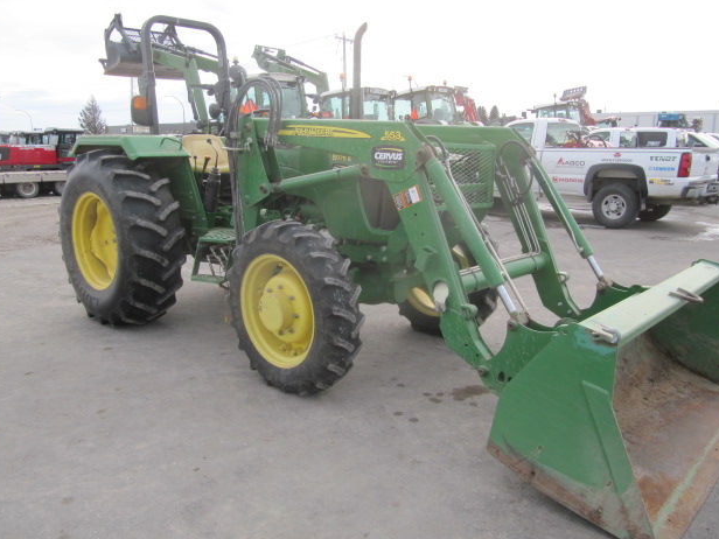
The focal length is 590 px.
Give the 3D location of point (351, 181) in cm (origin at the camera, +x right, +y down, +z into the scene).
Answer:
(-5, -57, 382)

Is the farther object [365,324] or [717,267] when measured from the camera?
[365,324]

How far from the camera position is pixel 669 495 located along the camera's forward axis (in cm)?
254

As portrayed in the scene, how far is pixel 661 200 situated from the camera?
1121 centimetres

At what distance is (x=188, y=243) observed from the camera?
208 inches

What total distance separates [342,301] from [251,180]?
1466 millimetres

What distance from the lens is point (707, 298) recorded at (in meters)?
3.41

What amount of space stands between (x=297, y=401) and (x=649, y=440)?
77.7 inches

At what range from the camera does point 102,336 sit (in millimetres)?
4939

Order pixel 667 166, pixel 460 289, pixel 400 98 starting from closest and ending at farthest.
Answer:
pixel 460 289, pixel 667 166, pixel 400 98

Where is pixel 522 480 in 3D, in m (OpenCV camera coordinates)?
(0.78, 1.02, 2.87)

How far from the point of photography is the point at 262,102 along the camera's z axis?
5.31m

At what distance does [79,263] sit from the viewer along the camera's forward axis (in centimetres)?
535

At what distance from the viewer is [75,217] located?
5.31 metres

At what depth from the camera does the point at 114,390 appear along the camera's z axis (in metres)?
3.89

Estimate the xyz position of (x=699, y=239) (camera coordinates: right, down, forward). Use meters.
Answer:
(5.96, -0.52, 10.41)

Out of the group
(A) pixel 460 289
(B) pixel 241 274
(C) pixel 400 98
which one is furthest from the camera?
(C) pixel 400 98

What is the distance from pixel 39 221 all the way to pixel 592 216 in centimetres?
1211

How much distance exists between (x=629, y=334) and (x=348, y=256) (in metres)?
2.13

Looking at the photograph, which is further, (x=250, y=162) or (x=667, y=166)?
(x=667, y=166)

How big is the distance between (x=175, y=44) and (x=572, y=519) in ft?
16.7

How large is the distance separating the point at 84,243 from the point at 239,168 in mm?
1908
